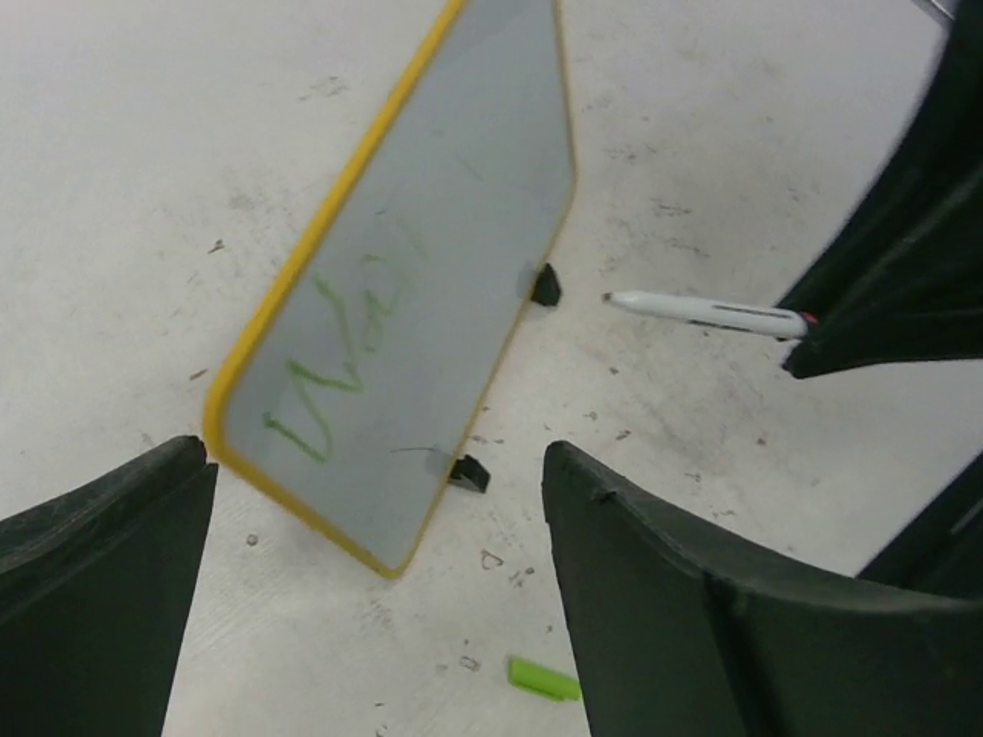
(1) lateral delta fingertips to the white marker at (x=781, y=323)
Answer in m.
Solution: right by 0.142 m
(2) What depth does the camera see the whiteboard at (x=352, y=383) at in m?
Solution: 0.281 m
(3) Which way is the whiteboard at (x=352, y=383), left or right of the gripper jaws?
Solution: left
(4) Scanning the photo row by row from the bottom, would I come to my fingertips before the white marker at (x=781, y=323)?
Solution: yes
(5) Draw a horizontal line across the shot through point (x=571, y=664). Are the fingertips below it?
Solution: no
